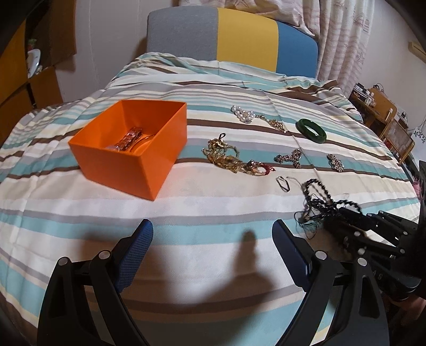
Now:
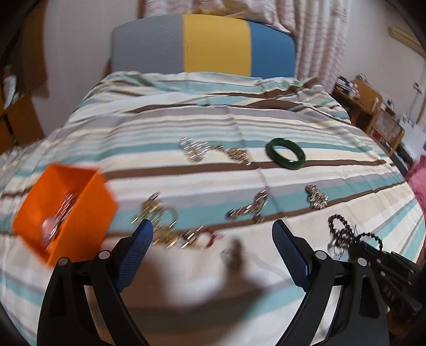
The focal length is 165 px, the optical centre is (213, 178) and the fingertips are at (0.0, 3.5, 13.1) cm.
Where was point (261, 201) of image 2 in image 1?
[297, 155]
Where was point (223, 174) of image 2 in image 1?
[268, 134]
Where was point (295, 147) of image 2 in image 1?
[318, 128]
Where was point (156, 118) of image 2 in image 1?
[206, 90]
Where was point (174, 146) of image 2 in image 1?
[226, 110]
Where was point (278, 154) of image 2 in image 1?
[307, 129]
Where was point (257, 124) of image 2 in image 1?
[288, 107]
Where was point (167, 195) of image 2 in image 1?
[228, 139]
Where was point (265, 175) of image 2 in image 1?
[298, 141]
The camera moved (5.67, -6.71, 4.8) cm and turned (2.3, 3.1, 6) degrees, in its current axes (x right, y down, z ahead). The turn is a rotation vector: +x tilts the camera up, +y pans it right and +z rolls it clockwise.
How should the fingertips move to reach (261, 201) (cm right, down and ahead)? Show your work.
Match in image 1: (297, 155)
Lens distortion: too large to triangulate
Estimated depth: about 19.1 cm
Right of the camera: about 5.9 cm
Down from the camera: about 2.8 cm
Offset = (right, down, depth) - fingertips = (5.9, 2.8, 19.1) - (0.0, 3.5, 13.1) = (5.9, -0.7, 6.0) cm
Between the fingers? no
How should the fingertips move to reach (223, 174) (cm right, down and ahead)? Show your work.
Match in image 1: (268, 134)
Lens distortion: too large to triangulate
Estimated depth: about 21.6 cm
Right of the camera = (x - centre x) * depth / focal length = (223 - 213) * 21.6 / 165 = 1.3 cm
Down from the camera = (y - centre y) * depth / focal length = (174 - 178) * 21.6 / 165 = -0.5 cm
Offset = (right, down, depth) - fingertips = (1.3, -0.5, 21.6) - (0.0, 3.5, 13.1) = (1.3, -4.0, 8.5) cm
Between the fingers? no
